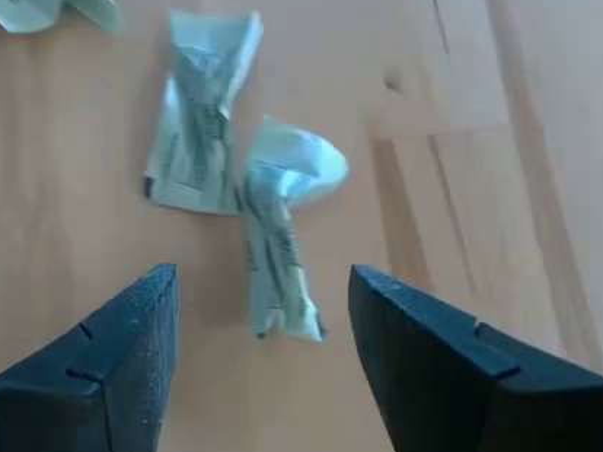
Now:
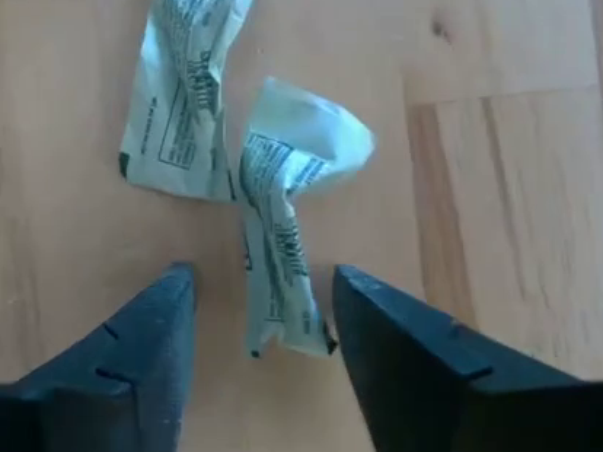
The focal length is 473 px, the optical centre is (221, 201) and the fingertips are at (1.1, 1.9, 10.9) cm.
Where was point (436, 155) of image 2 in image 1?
[395, 178]
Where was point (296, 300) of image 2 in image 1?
[292, 289]
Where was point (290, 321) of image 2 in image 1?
[288, 308]
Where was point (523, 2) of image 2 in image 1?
[450, 63]
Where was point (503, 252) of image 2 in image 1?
[454, 254]
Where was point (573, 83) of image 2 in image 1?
[492, 124]
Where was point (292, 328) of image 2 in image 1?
[290, 315]
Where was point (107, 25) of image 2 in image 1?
[135, 81]
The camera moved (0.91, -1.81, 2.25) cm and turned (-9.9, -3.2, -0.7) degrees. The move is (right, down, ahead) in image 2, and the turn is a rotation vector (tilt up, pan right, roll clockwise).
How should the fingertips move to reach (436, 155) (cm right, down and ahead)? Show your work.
Match in image 1: (395, 178)
Lens distortion: small
Corrected for the turn = (395, 178) rotated by (9.9, 3.2, 0.7) degrees = (431, 95)
Disparity in y = 95 - 155 = -60 px
Pixels from centre = 95 - 201 = -106 px
Depth = (focal length * move down - pixels from centre * move ahead) / disparity = (473 * (-1.81) - (-106) * 2.25) / (-60) = (-856.13 - (-238.5)) / (-60) = -617.63 / (-60) = 10.3 cm
Right of the camera = (x - centre x) * depth / focal length = (436 - 221) * 10.3 / 473 = 4.7 cm
Down from the camera = (y - centre y) * depth / focal length = (155 - 201) * 10.3 / 473 = -1.0 cm
Offset = (right, down, depth) - fingertips = (4.7, -1.0, 10.3) - (1.1, 1.9, 10.9) = (3.6, -2.9, -0.6) cm
If I closed now, would that point be between the fingertips? no
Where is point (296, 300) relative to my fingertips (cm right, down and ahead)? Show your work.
Match in image 1: (292, 289)
Lens distortion: small
Corrected for the turn = (292, 289) rotated by (9.9, 3.2, 0.7) degrees = (317, 208)
Disparity in y = 208 - 300 = -92 px
Pixels from centre = 208 - 201 = 7 px
Depth = (focal length * move down - pixels from centre * move ahead) / disparity = (473 * (-1.81) - 7 * 2.25) / (-92) = (-856.13 - 15.75) / (-92) = -871.88 / (-92) = 9.5 cm
Right of the camera = (x - centre x) * depth / focal length = (296 - 221) * 9.5 / 473 = 1.5 cm
Down from the camera = (y - centre y) * depth / focal length = (300 - 201) * 9.5 / 473 = 2.0 cm
Offset = (right, down, depth) - fingertips = (1.5, 2.0, 9.5) - (1.1, 1.9, 10.9) = (0.4, 0.1, -1.4) cm
If I closed now, would that point be between the fingertips? yes
